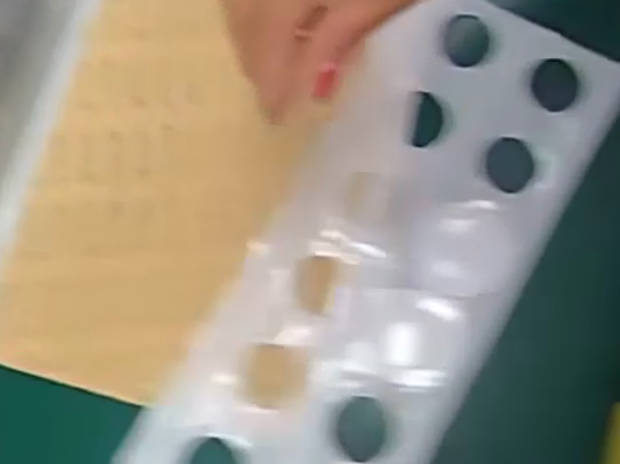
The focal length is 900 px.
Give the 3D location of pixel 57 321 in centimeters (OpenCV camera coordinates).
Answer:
(-11.3, 4.0, 40.4)

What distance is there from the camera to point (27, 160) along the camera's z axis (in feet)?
1.369

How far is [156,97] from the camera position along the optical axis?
43.5 cm

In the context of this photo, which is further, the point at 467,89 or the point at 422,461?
the point at 467,89

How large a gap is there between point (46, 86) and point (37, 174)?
41 mm

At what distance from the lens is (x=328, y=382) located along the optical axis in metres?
0.391

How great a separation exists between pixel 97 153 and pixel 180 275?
7.1 cm

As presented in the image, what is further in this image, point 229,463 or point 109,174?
point 109,174

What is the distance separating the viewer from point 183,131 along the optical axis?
0.431m

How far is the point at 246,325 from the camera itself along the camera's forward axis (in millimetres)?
395

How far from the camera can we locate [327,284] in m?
0.402

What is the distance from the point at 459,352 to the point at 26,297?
7.66 inches

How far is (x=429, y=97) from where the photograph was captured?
0.427 meters

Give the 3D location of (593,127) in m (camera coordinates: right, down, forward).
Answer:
(0.132, -0.049, 0.422)

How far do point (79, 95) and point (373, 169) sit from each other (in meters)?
0.141

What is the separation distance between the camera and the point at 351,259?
0.405 m

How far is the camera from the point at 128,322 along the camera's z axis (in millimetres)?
403

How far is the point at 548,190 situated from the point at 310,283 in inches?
4.65

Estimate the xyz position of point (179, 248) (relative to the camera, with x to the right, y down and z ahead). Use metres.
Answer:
(-0.059, 0.008, 0.412)

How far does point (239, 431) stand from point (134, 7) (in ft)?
0.684
